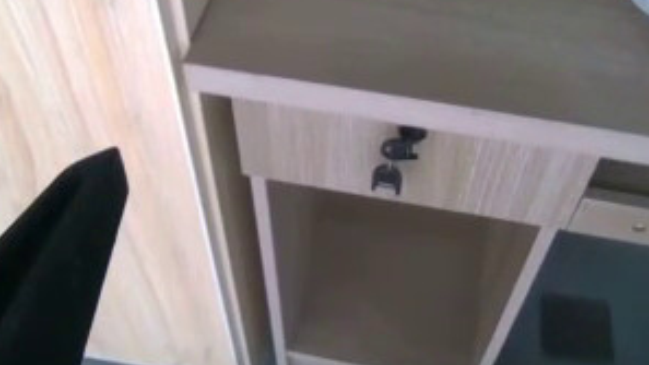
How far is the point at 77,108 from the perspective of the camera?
596mm

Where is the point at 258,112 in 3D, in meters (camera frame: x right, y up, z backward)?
(-0.051, 0.054, -0.567)

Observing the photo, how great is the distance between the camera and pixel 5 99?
1.996ft

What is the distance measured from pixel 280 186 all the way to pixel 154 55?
252 mm

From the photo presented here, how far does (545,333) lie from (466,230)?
0.211 metres

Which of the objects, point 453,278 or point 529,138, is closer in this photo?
point 529,138

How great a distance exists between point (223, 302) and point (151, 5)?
430mm

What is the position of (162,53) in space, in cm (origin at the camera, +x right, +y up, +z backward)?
(-11.8, 9.3, -52.6)

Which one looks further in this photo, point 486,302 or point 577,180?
point 486,302

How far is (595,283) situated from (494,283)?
15.40 inches

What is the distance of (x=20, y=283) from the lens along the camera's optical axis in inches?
3.82

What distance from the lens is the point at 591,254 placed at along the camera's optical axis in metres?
1.221

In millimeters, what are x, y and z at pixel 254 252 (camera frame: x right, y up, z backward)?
(-83, -86, -857)

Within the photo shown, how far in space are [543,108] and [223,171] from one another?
305mm

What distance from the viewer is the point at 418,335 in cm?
102.7

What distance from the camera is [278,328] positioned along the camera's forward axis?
93.6cm

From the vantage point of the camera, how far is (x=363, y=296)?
106.5cm

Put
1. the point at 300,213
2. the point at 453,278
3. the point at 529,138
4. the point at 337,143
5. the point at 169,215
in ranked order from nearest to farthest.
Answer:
the point at 529,138
the point at 337,143
the point at 169,215
the point at 300,213
the point at 453,278

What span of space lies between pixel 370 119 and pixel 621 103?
0.598 ft

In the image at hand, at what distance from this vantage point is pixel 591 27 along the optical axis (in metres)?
0.561

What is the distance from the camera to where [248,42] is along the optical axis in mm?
544

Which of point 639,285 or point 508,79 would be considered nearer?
point 508,79

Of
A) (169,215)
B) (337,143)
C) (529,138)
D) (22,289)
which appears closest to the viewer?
(22,289)
